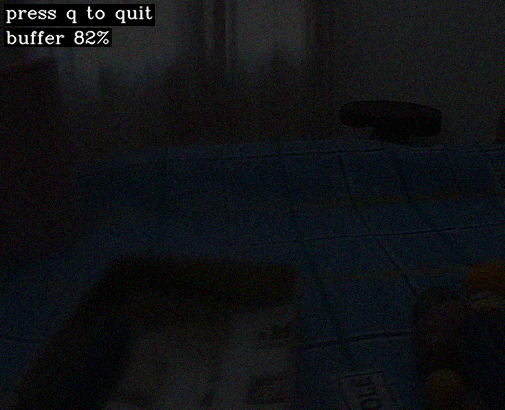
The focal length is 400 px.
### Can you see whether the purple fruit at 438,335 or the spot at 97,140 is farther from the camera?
spot at 97,140

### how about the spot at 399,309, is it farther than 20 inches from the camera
no

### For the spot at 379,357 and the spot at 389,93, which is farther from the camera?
spot at 389,93

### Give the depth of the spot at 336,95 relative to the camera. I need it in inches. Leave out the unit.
104.4

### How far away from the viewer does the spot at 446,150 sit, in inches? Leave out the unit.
20.2

